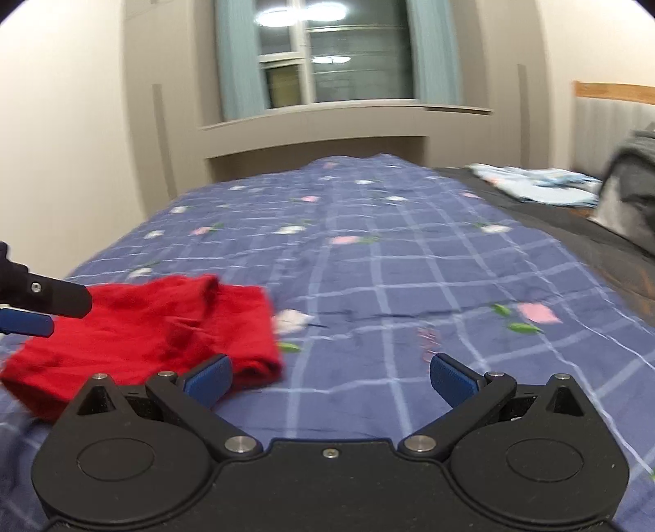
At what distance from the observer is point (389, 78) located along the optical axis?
2.091m

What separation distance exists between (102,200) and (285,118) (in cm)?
115.9

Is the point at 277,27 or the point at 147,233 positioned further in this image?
the point at 277,27

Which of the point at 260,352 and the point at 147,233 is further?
the point at 147,233

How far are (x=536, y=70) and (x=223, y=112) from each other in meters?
2.236

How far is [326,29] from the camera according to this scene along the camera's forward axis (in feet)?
6.078

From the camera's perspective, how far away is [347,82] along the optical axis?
208.0 centimetres

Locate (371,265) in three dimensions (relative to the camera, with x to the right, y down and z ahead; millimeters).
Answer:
(45, -20, 354)

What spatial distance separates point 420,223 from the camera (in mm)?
490

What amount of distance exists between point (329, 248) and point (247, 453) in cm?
38.1

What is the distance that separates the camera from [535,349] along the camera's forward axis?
0.201 meters

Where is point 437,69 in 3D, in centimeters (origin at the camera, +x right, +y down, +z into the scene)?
(76.2, -154.7, 173.8)

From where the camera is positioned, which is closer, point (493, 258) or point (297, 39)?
point (493, 258)

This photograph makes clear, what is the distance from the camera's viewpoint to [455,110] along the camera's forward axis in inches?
60.74

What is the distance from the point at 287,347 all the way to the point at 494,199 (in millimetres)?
754

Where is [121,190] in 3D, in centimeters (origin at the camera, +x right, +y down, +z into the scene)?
(-129.7, -56.4, 149.9)

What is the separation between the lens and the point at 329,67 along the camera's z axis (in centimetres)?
200.8

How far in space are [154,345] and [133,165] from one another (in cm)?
200.0

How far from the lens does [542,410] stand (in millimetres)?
61

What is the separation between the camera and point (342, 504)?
4.1 cm

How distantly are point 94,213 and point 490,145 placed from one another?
2380mm

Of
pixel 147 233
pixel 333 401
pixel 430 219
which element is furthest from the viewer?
pixel 147 233

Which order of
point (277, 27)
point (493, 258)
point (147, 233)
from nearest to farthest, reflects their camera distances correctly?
1. point (493, 258)
2. point (147, 233)
3. point (277, 27)
